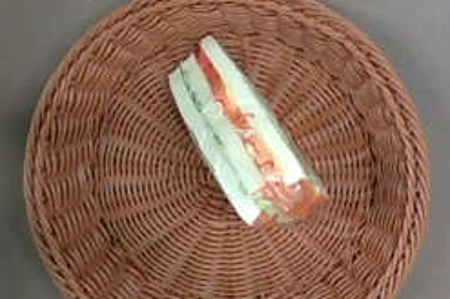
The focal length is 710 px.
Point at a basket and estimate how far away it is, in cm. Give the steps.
Location: (132, 270)
Endpoints: (31, 222), (423, 139)
Size in the image = √((423 − 31)² + (222 − 139)²) = 401 px
Real size ≈ 29.1 cm
Distance from the camera = focal length × real size / size in the image = 710 × 29.1 / 401 = 51.5 cm
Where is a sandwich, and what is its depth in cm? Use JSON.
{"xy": [248, 135], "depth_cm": 45.4}
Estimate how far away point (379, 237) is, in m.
0.534
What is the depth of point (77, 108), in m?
0.521
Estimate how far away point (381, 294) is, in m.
0.520
